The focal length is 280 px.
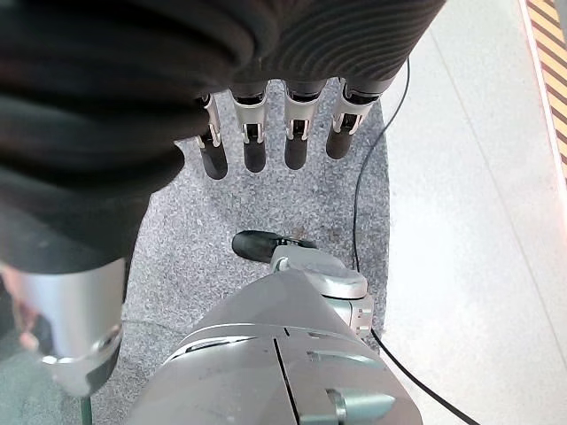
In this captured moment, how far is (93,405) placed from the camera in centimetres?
61.2

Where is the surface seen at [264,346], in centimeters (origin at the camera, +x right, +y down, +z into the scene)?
(-0.4, 5.6, 13.2)

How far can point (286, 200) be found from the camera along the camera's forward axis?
662mm

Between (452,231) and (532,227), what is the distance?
186 millimetres

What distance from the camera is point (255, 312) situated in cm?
17.0

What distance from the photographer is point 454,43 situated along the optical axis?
28.80 inches

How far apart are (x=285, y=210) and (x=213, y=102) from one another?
550 mm

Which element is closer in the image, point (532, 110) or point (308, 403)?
point (308, 403)

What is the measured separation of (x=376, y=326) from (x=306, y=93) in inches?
24.25

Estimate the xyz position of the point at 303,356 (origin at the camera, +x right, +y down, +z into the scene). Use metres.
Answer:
(0.014, 0.058, 0.128)

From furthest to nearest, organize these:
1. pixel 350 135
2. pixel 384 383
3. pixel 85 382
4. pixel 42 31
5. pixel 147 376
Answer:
pixel 147 376 > pixel 350 135 > pixel 384 383 > pixel 85 382 > pixel 42 31

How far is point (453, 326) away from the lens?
639 mm

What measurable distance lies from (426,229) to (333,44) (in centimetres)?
66.8

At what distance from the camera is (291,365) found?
12.0 cm

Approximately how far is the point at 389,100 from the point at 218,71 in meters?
0.765

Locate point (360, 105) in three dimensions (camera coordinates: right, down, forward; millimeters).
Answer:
(41, -58, 132)

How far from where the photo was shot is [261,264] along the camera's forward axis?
644 mm

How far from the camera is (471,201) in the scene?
2.169ft

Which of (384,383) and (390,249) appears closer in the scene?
(384,383)

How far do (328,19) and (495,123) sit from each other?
33.51 inches

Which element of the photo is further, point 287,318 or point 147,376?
point 147,376

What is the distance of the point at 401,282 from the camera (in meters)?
0.643

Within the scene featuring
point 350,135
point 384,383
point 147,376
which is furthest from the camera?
point 147,376
